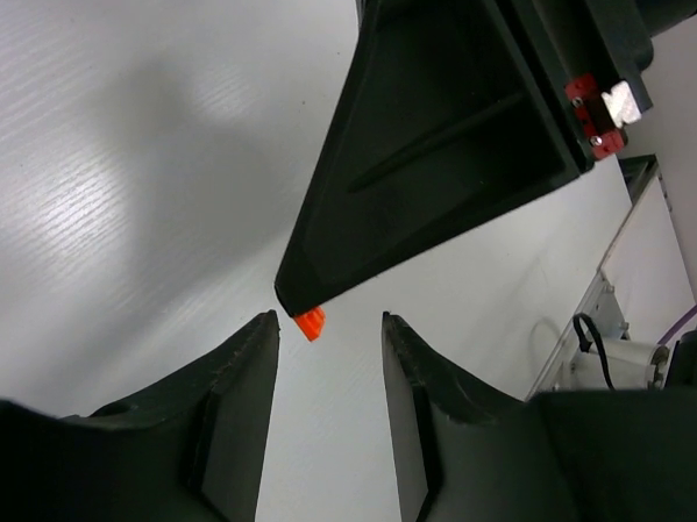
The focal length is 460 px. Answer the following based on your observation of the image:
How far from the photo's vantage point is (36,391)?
8.21 inches

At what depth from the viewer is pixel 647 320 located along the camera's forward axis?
60.4 centimetres

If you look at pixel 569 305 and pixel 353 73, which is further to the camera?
pixel 569 305

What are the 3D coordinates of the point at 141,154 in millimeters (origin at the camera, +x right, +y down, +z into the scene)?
(-107, -55, 236)

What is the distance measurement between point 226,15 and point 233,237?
128 millimetres

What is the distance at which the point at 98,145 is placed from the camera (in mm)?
224

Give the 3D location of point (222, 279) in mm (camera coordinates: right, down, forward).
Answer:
(-72, 11, 262)

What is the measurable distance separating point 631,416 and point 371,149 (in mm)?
98

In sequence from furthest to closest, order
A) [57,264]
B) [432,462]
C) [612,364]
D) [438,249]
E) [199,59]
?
[612,364]
[438,249]
[199,59]
[57,264]
[432,462]

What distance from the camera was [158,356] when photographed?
24.1 centimetres

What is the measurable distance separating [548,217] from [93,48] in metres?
0.414

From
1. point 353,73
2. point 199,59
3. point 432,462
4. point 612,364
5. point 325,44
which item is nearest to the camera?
point 432,462

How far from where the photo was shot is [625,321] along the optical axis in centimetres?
56.6

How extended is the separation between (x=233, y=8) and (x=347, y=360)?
0.759ft

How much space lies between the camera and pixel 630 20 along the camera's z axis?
10.0 centimetres

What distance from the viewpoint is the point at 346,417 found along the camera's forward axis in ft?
1.029

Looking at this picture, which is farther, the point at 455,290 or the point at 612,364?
the point at 612,364

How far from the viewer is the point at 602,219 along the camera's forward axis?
1.754 feet

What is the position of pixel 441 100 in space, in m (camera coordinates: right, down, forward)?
(0.024, -0.042, 0.119)

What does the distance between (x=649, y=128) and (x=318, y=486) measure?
59.7 cm

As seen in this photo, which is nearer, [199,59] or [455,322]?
[199,59]

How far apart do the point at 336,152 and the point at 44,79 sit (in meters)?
0.174

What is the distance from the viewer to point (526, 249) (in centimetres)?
44.2
